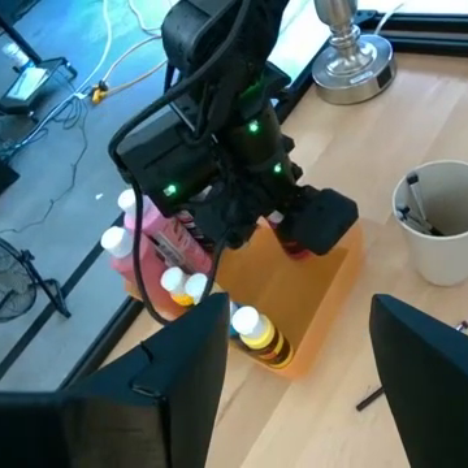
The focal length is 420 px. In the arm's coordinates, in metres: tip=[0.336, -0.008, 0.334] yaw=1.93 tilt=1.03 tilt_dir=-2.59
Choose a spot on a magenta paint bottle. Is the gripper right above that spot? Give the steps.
Magenta paint bottle: pixel (161, 228)
Spot straight below the gripper: below the picture
Gap right in the picture: about -0.204 m
Gap up in the picture: about 0.251 m
Picture right, in the arm's axes = (cos(yaw), sin(yaw)) = (cos(1.93), sin(1.93)) = (-0.352, 0.936)
Picture up, in the arm's axes = (-sin(yaw), cos(yaw)) = (-0.936, -0.352)
Move = gap right * picture right + gap up * picture up = -0.204 * (-0.352, 0.936) + 0.251 * (-0.936, -0.352) = (-0.163, -0.279) m
Goal = tip + move = (0.336, -0.008) + (-0.163, -0.279) = (0.173, -0.287) m
Length of the move = sqrt((-0.163)^2 + (-0.279)^2) = 0.323 m
Lined up (within 0.02 m)? 0.323 >= 0.02, so no
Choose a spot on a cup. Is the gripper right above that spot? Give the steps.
Cup: pixel (459, 193)
Spot straight below the gripper: below the picture
Gap right in the picture: about 0.111 m
Gap up in the picture: about 0.223 m
Picture right, in the arm's axes = (cos(yaw), sin(yaw)) = (cos(1.93), sin(1.93)) = (-0.352, 0.936)
Picture up, in the arm's axes = (-sin(yaw), cos(yaw)) = (-0.936, -0.352)
Move = gap right * picture right + gap up * picture up = 0.111 * (-0.352, 0.936) + 0.223 * (-0.936, -0.352) = (-0.248, 0.025) m
Goal = tip + move = (0.336, -0.008) + (-0.248, 0.025) = (0.088, 0.017) m
Length of the move = sqrt((-0.248)^2 + 0.025^2) = 0.249 m
Lined up (within 0.02 m)? 0.249 >= 0.02, so no
